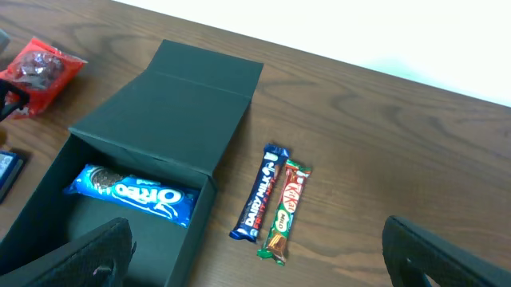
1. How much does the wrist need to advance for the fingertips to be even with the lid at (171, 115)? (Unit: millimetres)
290 millimetres
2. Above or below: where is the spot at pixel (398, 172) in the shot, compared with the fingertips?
above
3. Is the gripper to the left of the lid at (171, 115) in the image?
no
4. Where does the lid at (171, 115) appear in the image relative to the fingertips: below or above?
above
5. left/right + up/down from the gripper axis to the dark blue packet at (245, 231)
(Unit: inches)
left by 0.5 inches / down by 7.2 inches
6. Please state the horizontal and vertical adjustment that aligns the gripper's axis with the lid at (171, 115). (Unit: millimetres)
left by 122 millimetres / down by 52 millimetres
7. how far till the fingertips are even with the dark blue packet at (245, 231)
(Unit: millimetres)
196 millimetres
